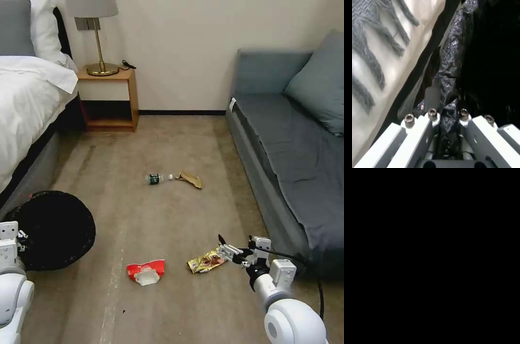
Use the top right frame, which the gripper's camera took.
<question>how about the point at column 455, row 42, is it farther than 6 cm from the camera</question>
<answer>yes</answer>
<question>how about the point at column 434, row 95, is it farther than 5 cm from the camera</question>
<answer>yes</answer>
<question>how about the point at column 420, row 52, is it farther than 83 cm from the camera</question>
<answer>no</answer>
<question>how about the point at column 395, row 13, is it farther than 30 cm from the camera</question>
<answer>no</answer>
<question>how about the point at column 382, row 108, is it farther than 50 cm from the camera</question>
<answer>no</answer>
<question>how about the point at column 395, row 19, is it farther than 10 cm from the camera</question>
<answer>yes</answer>
